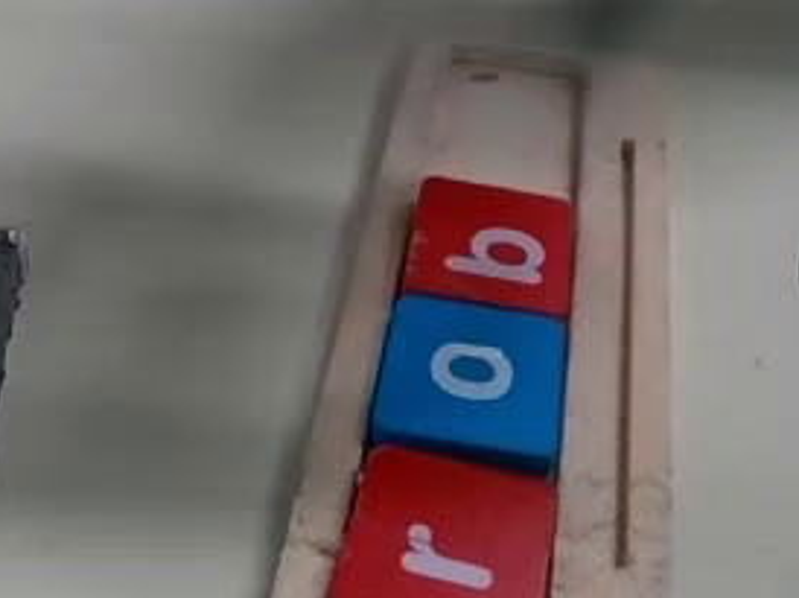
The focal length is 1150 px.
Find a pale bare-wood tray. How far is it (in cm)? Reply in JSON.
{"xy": [561, 126], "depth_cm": 26.7}
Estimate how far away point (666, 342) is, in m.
0.218
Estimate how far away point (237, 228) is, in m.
0.239
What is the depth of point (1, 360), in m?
0.099
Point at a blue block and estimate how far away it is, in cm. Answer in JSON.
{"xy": [470, 380], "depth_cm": 20.1}
